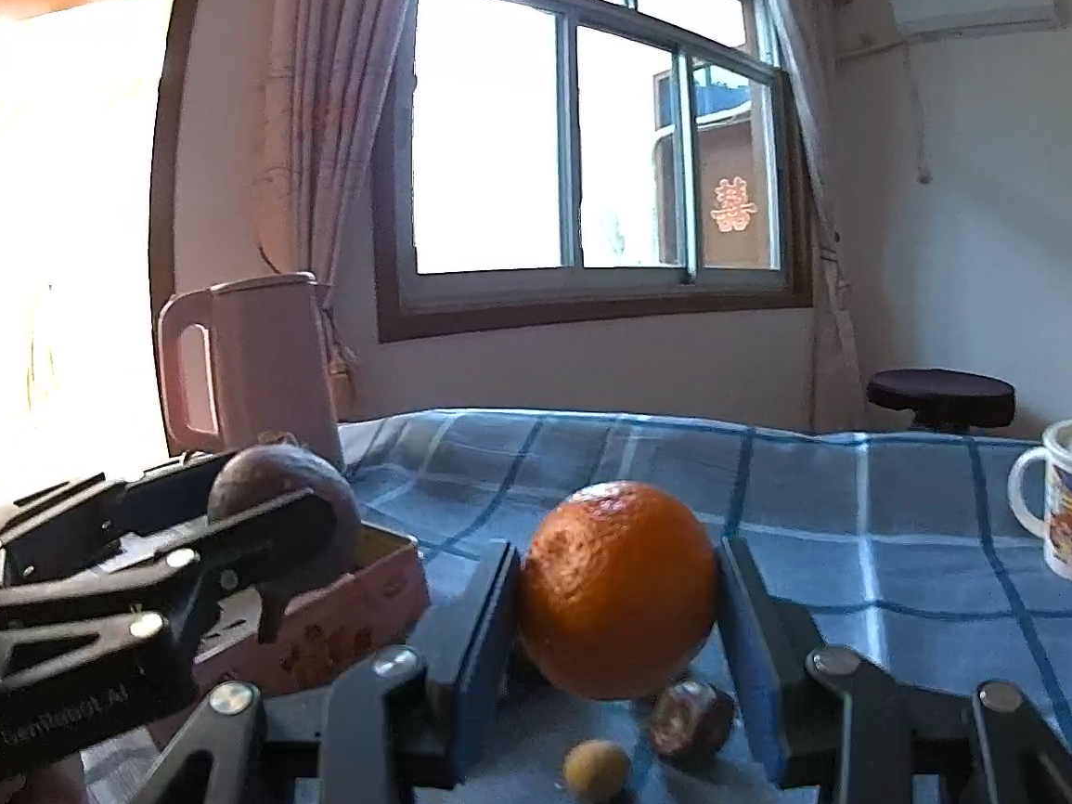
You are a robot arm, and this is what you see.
If something struck the box at pixel x=342, y=622 on its right as seen in the photo, would the box at pixel x=342, y=622 move toward the middle or the edge of the frame?
a. the middle
b. the edge
Answer:
b.
Suppose the lens is sharp at the distance of the orange at pixel x=620, y=567. Is the dark fruit at pixel x=692, y=714 blurry from being in front of the focus or behind the focus?
a. behind the focus
b. in front of the focus
Answer:
a.
In a nearest-first ordering of the orange at pixel x=620, y=567 and the dark fruit at pixel x=692, y=714 by distance from the camera, would placing the dark fruit at pixel x=692, y=714 first be wrong or correct?
a. wrong
b. correct
Answer:
a.
To centre the box at pixel x=342, y=622 in the shot, which way should the camera pan, left or right?
a. right
b. left
Answer:
b.
